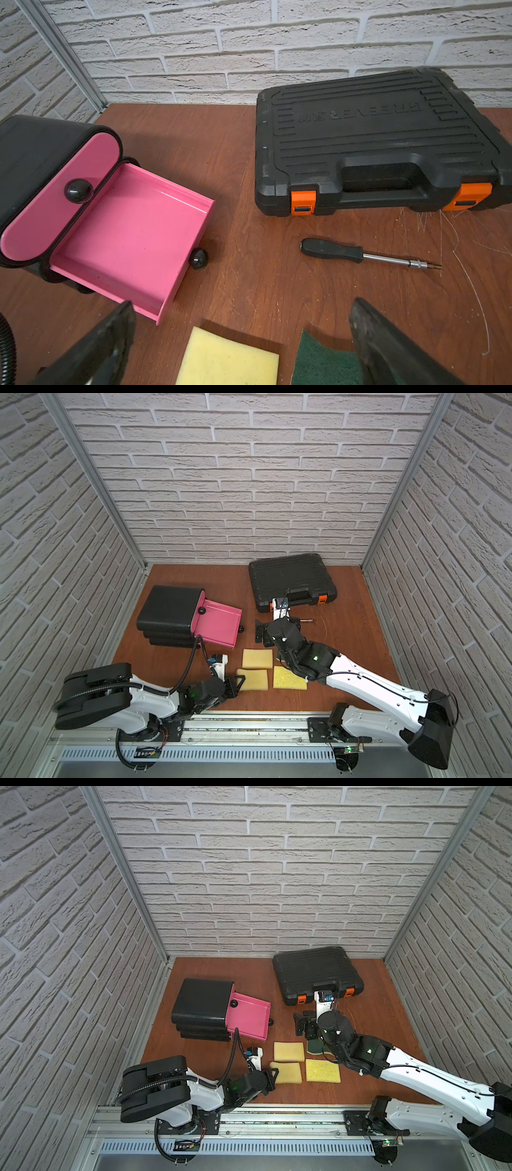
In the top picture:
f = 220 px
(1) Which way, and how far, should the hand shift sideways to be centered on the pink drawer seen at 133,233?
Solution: 0.172 m to the left.
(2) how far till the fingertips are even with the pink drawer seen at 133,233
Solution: About 0.204 m.
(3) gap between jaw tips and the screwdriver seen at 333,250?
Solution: About 0.260 m.
